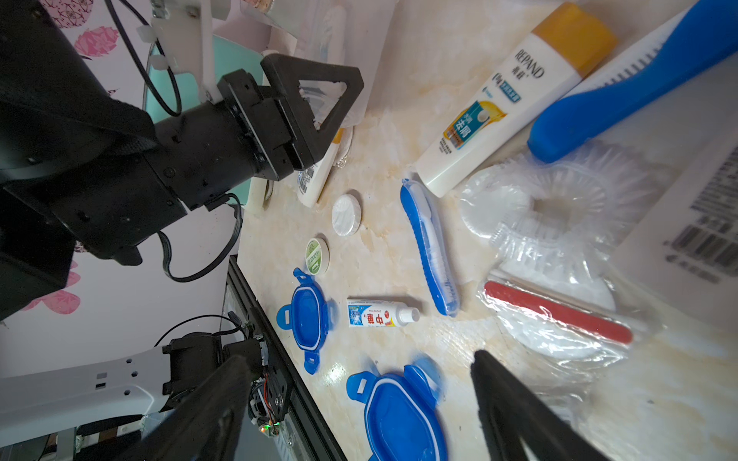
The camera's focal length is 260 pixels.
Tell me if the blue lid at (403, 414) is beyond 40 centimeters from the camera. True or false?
False
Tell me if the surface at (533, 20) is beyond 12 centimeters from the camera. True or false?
True
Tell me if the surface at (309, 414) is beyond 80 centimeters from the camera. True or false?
False
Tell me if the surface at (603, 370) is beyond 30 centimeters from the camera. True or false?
False
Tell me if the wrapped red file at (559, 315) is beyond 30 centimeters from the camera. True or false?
False
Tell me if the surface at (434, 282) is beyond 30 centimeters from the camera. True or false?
False
